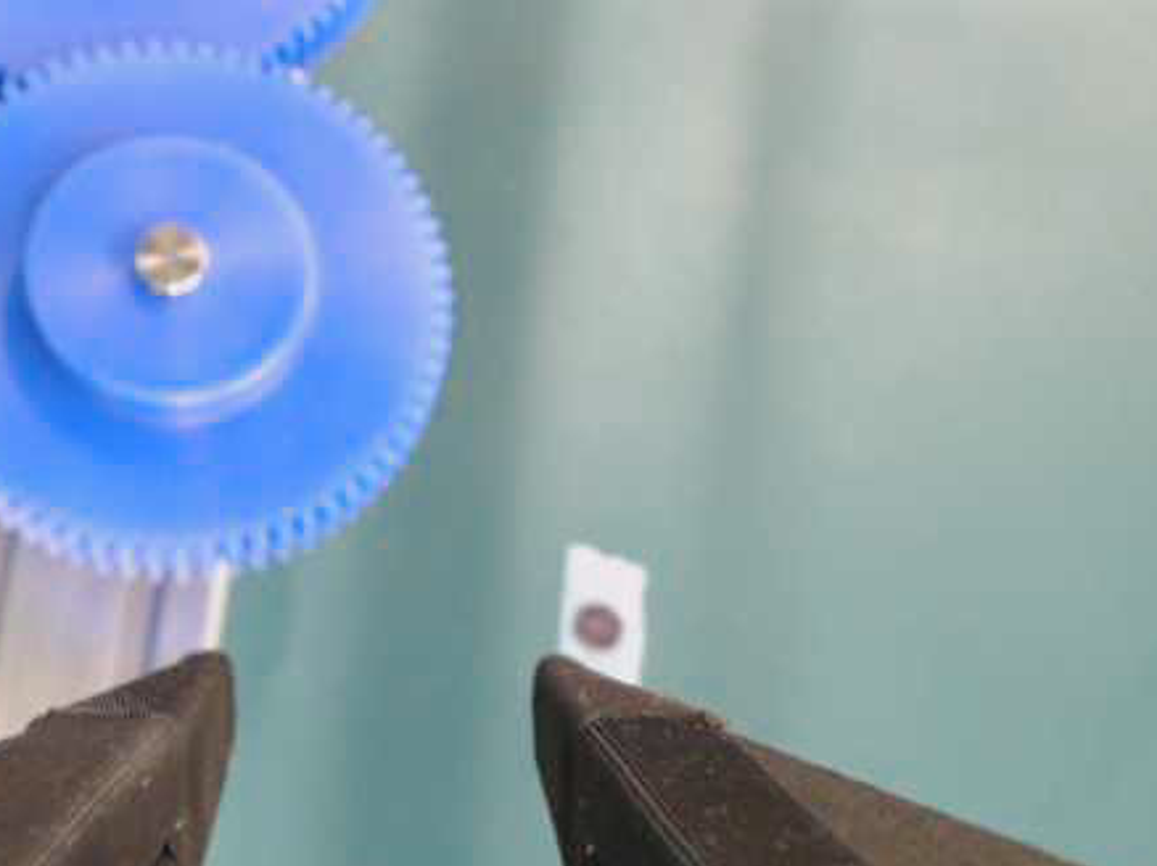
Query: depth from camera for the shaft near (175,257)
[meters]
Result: 0.273 m
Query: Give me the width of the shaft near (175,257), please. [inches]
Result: 0.5 in
